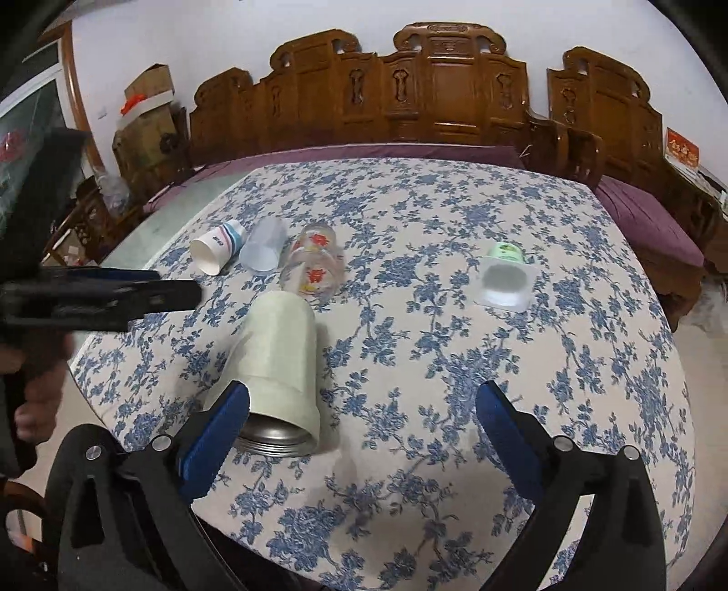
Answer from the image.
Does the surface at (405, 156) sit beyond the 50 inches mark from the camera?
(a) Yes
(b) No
(b)
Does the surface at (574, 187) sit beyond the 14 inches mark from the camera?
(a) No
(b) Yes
(b)
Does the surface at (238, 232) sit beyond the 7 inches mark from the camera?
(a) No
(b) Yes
(b)
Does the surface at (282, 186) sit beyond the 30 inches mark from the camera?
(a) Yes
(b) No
(b)
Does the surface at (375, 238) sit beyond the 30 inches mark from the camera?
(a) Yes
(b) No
(b)
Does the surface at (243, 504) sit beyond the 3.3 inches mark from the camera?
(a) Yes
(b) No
(a)
